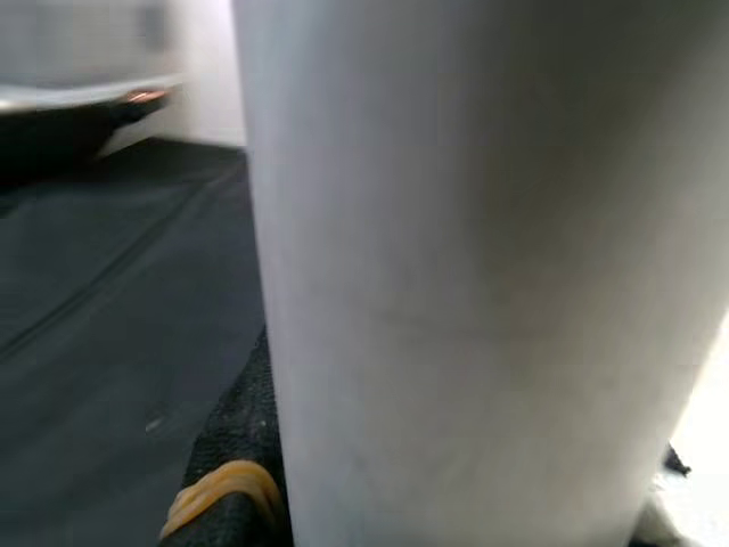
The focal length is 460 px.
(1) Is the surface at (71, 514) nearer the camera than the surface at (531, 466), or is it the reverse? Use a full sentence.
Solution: Of the surface at (71, 514) and the surface at (531, 466), the lower depth value goes to the surface at (531, 466).
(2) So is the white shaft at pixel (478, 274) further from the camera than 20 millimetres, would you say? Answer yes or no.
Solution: Yes
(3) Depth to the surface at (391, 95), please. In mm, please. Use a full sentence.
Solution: The camera depth at the surface at (391, 95) is 44 millimetres.
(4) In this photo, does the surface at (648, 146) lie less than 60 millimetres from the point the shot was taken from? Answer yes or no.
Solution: Yes
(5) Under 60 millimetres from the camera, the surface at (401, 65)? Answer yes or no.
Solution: Yes
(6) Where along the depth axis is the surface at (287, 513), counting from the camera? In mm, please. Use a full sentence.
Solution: The estimated depth of the surface at (287, 513) from the camera is 62 millimetres.
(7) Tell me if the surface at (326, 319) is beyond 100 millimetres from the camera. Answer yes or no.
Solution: No
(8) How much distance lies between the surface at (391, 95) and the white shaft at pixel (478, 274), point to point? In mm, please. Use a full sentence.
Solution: The distance separating the surface at (391, 95) and the white shaft at pixel (478, 274) is roughly 20 millimetres.
